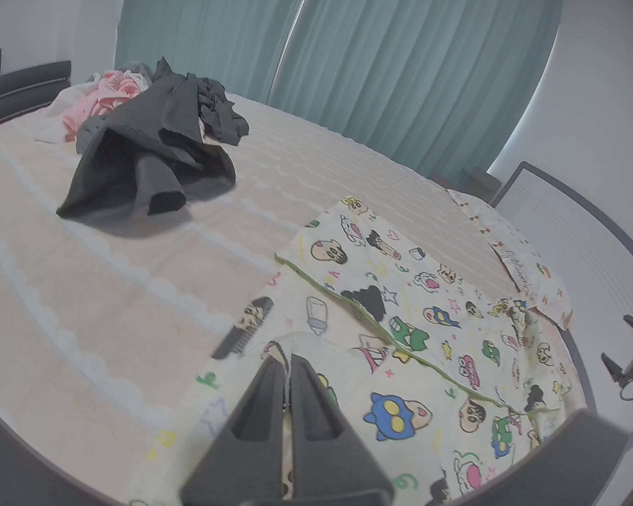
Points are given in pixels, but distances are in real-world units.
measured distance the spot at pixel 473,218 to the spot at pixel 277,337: 99.2 centimetres.
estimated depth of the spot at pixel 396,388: 16.0 centimetres.
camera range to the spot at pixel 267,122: 67.6 centimetres.
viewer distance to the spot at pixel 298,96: 121.2 centimetres.
